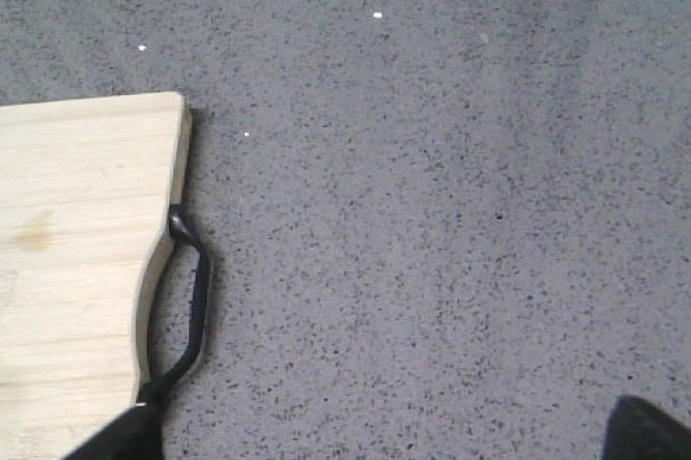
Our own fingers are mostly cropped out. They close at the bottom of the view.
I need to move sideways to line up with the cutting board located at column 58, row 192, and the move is 16.7 centimeters to the left.
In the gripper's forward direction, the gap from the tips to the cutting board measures 24.7 centimeters.
